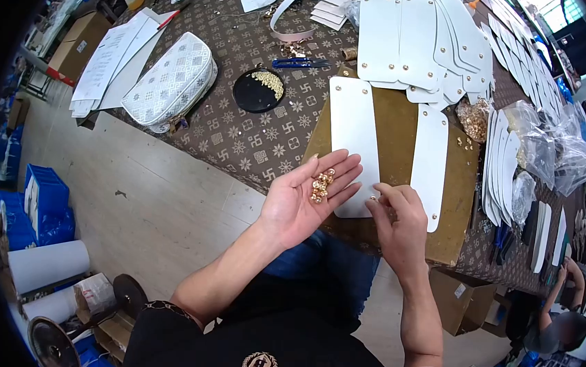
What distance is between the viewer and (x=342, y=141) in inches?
14.33

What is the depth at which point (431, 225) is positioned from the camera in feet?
1.123

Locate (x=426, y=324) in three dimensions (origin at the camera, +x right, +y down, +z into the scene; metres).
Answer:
(0.224, 0.244, 0.249)

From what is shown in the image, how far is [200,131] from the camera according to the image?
37.4 cm

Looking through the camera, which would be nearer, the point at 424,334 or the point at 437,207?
the point at 424,334

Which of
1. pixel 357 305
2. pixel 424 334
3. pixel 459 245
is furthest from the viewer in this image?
pixel 357 305

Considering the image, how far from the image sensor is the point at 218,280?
28.2cm

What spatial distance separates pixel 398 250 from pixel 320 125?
0.805ft

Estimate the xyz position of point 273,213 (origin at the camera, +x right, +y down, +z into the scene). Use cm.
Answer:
(-2.5, 3.8, 27.0)

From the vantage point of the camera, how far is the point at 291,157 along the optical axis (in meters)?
0.372

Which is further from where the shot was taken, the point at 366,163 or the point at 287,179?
the point at 366,163

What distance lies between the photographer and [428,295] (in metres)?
0.250

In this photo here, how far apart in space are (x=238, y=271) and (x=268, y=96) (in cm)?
30.9

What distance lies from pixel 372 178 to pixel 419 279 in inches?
7.52

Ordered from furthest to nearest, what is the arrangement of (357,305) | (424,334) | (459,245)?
(357,305) → (459,245) → (424,334)

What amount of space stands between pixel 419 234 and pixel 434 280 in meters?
1.106

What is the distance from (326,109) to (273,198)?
203 millimetres

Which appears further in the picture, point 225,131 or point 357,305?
point 357,305

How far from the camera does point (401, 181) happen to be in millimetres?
358

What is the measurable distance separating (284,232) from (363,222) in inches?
6.20

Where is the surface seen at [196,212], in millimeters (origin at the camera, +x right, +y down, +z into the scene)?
(-532, 158, 1074)

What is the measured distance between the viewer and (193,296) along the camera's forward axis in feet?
0.928

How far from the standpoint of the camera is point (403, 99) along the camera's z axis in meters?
0.377
